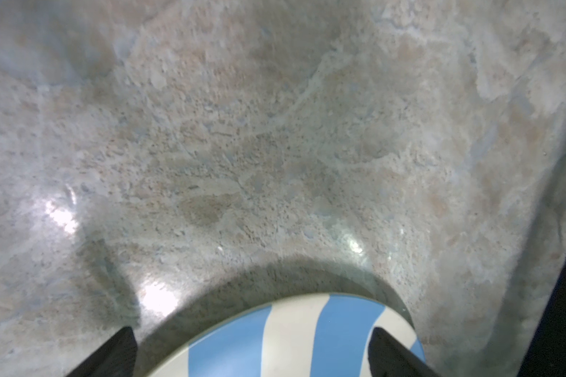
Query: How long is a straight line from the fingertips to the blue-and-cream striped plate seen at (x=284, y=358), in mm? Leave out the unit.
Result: 43
